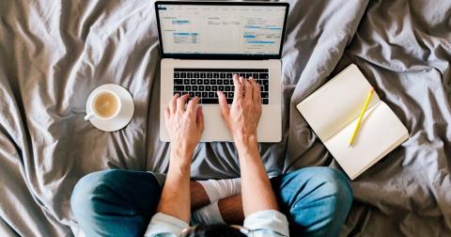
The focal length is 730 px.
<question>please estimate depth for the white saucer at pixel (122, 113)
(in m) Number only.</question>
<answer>2.10</answer>
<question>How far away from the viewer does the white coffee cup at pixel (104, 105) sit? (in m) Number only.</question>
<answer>2.11</answer>
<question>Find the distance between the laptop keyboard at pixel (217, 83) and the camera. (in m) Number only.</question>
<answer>2.10</answer>
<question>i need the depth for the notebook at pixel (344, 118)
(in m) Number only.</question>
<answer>2.11</answer>
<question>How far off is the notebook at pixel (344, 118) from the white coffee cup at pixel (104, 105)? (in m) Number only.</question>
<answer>0.69</answer>
